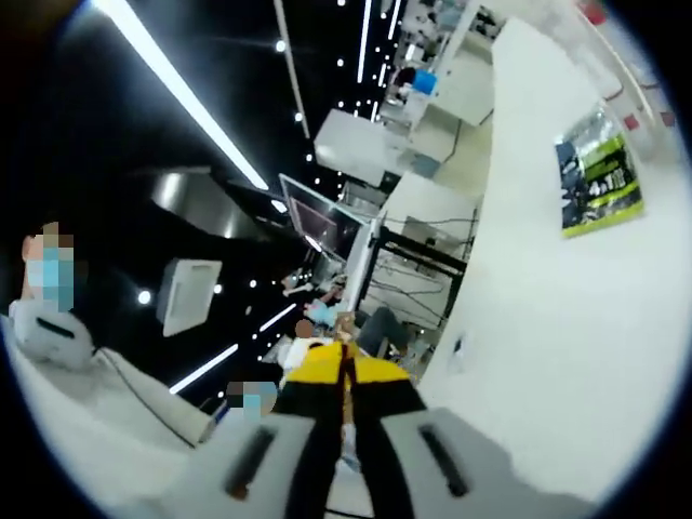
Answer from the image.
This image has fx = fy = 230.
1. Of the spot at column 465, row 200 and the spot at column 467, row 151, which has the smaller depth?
Of the spot at column 465, row 200 and the spot at column 467, row 151, the camera is closer to the spot at column 465, row 200.
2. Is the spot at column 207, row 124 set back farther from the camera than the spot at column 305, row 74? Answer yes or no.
No.
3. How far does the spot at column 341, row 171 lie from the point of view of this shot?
The spot at column 341, row 171 is at a depth of 15.4 feet.
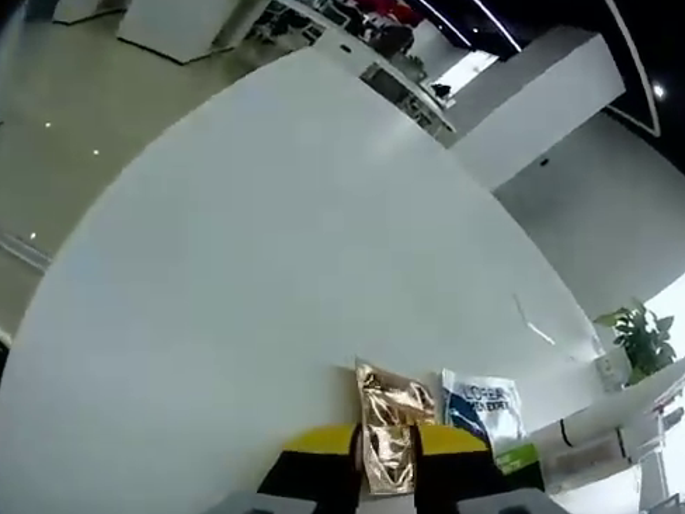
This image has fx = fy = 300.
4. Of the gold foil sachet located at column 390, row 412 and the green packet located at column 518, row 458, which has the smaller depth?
Of the gold foil sachet located at column 390, row 412 and the green packet located at column 518, row 458, the camera is closer to the gold foil sachet.
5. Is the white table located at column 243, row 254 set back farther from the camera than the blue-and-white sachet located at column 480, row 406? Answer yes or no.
No.
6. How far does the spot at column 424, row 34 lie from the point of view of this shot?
The spot at column 424, row 34 is at a depth of 14.2 feet.
